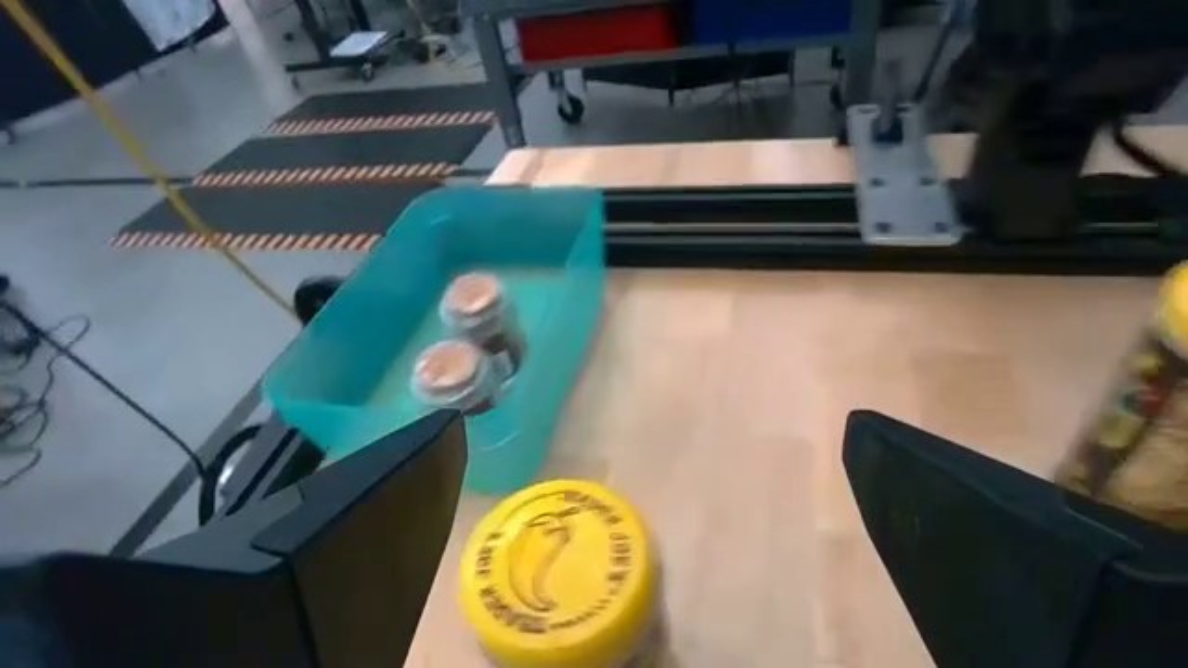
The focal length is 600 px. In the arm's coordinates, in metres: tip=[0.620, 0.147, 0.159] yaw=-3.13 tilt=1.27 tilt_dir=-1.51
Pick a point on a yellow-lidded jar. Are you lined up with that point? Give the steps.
Yellow-lidded jar: at (555, 568)
Where the gripper would land if lowered vertically: below the picture
Error right in the picture ≈ -0.027 m
Error up in the picture ≈ 0.003 m
Picture right, in the arm's axes = (cos(yaw), sin(yaw)) = (cos(-3.13), sin(-3.13)) = (-1.000, -0.012)
Picture up, in the arm's axes = (-sin(yaw), cos(yaw)) = (0.012, -1.000)
Move = error right · picture right + error up · picture up = -0.027 · (-1.000, -0.012) + 0.003 · (0.012, -1.000) = (0.027, -0.003) m
Target = tip + move = (0.620, 0.147) + (0.027, -0.003) = (0.647, 0.144) m
Length of the move = √(0.027² + (-0.003)²) = 0.027 m
Lined up (within 0.02 m)? 0.027 ≥ 0.02, so no
